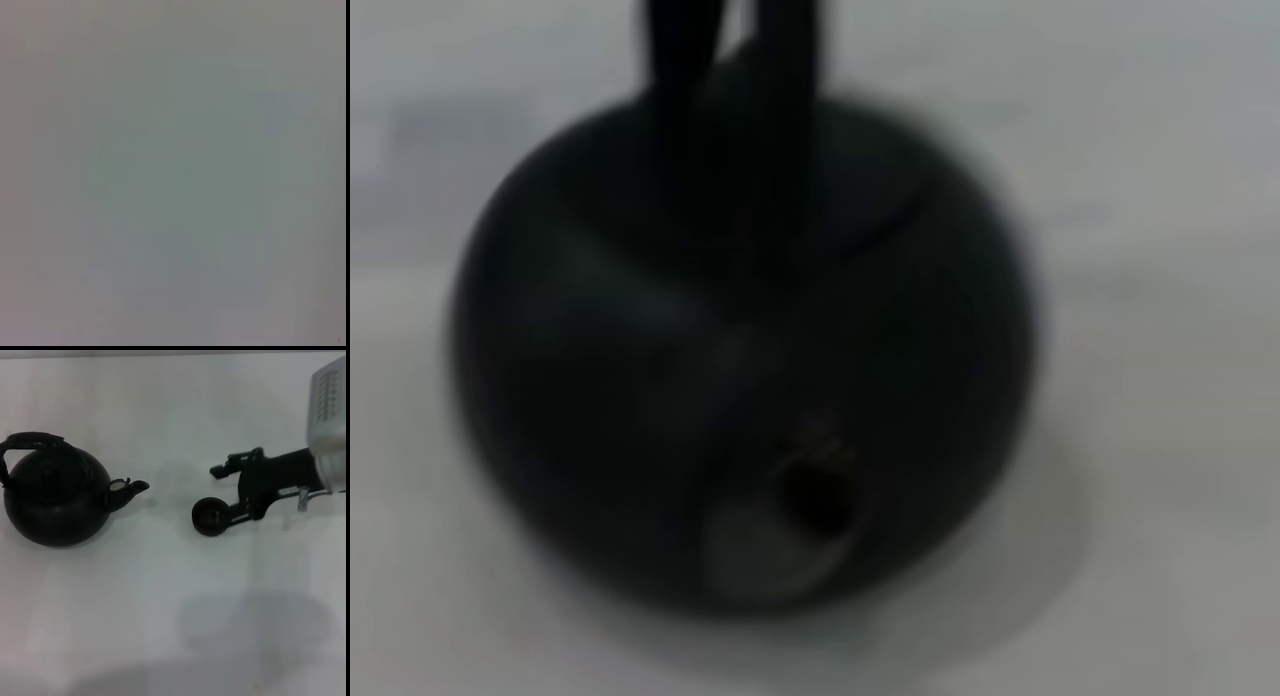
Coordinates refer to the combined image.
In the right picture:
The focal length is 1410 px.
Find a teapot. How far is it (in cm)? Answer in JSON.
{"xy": [738, 381], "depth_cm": 26.3}
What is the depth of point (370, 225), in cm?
44.8
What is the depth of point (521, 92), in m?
0.517
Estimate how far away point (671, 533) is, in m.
0.274
